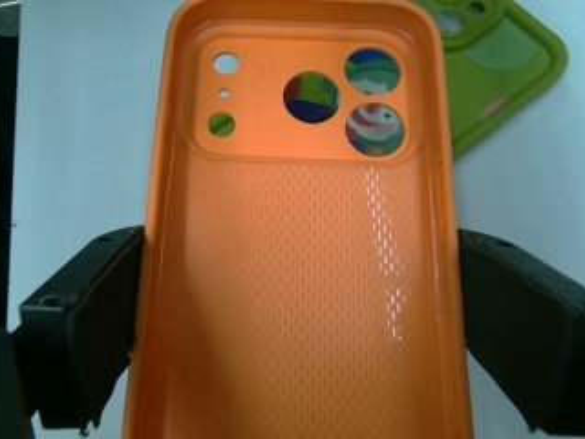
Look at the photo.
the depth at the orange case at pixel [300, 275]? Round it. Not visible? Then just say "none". approx. 4 inches
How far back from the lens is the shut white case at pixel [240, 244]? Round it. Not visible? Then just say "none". none
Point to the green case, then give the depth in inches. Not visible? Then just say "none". [501, 63], 7 inches
